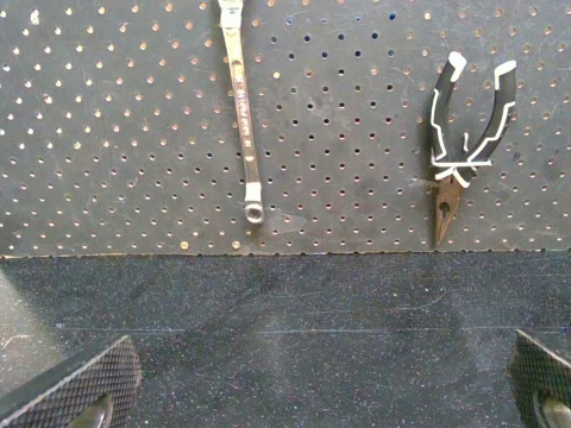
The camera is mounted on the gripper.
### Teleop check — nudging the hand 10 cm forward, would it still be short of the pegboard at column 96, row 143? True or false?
true

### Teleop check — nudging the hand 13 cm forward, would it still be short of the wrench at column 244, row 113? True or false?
true

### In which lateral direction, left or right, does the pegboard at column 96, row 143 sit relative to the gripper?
left

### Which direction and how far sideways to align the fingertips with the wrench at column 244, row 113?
left 2.8 in

